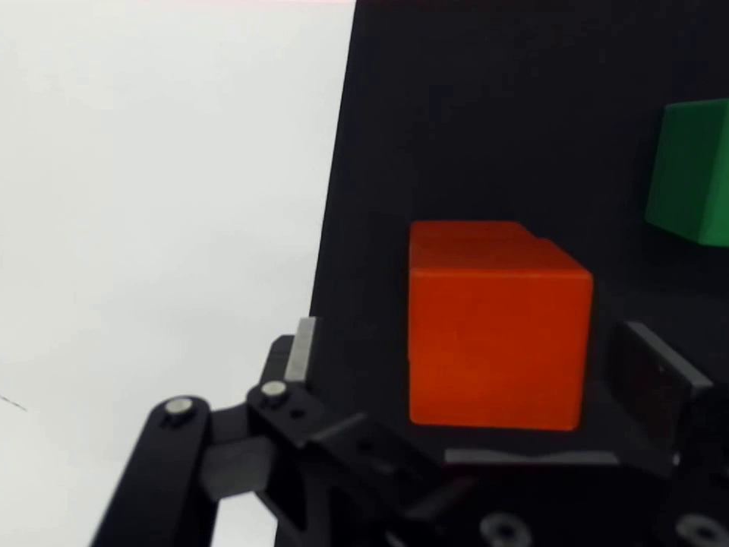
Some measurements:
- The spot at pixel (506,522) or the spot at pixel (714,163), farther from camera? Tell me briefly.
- The more distant is the spot at pixel (714,163).
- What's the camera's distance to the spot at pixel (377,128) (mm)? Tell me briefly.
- Its depth is about 253 mm.
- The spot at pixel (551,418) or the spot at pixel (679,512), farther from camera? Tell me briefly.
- The spot at pixel (551,418) sits farther back.
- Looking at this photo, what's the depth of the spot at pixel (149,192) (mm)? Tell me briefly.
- It's roughly 278 mm from the lens.
